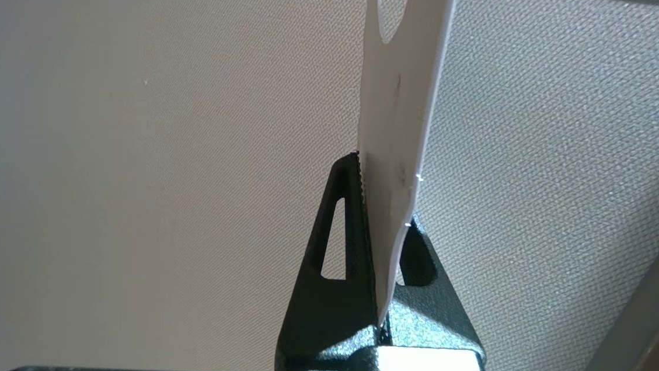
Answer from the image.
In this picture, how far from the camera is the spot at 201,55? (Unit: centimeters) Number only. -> 18.2
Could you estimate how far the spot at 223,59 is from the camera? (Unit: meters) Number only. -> 0.176
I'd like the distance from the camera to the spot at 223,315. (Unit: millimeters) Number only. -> 208
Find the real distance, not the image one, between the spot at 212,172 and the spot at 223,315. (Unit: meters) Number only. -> 0.081
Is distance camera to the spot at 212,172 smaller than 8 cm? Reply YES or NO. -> NO
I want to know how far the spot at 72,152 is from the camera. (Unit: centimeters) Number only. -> 26.0
